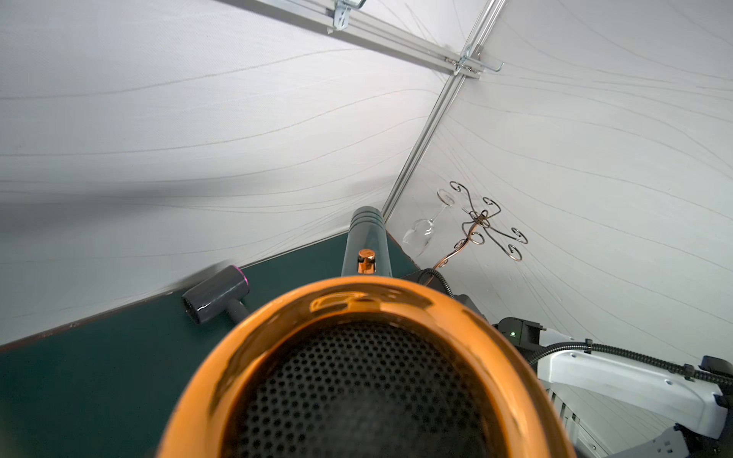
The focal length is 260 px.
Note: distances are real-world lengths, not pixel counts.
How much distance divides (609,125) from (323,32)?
2.048 ft

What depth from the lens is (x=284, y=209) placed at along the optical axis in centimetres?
64.3

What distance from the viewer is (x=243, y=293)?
56.8 cm

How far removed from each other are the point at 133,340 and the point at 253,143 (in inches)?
16.13

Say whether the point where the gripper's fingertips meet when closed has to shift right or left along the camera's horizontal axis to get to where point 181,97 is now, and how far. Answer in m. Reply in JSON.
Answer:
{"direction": "left", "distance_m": 0.243}

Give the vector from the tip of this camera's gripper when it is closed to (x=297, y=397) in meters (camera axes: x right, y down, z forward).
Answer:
(-0.015, -0.013, -0.036)

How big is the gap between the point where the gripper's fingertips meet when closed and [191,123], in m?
0.416

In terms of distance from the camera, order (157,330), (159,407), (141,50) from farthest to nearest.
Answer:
1. (157,330)
2. (159,407)
3. (141,50)

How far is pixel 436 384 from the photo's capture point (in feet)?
0.203

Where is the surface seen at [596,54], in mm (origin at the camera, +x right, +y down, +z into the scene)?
(502, -335, 548)

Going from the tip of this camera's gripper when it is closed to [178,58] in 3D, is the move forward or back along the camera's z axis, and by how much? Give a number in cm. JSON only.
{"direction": "forward", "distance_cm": 22.0}

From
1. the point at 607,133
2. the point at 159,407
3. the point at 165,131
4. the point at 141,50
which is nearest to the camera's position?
the point at 141,50

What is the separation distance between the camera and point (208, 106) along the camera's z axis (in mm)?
375

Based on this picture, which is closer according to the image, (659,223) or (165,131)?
(165,131)

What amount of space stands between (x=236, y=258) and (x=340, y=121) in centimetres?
40.0

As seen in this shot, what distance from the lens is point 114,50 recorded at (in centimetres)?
27.3

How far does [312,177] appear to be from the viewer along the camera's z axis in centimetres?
63.6

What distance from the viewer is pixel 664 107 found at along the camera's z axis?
499mm

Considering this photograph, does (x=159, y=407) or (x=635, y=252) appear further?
(x=635, y=252)

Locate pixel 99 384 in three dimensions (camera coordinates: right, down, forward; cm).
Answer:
(-43.2, 25.2, 42.2)

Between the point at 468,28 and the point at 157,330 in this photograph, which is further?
the point at 468,28

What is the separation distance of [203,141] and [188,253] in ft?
0.802

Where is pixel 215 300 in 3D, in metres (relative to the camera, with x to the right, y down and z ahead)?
(-0.294, 0.149, 0.516)

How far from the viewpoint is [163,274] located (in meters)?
0.520

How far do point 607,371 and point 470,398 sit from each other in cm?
46.2

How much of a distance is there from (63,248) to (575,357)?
75.2 cm

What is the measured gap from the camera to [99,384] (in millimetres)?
422
